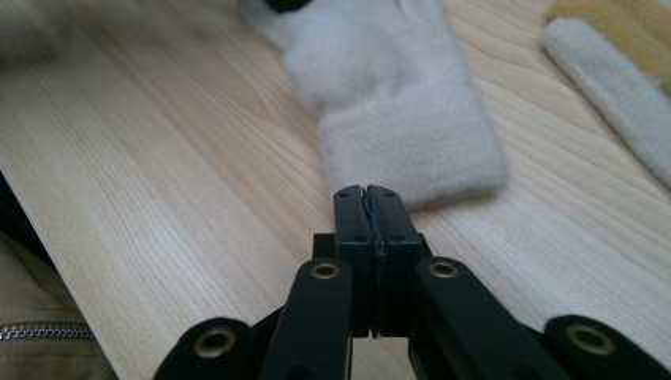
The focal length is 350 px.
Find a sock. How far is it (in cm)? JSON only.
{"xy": [375, 67], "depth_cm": 16.7}
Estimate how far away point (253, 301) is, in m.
0.141
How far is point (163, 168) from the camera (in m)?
0.174
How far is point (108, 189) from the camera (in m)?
0.173
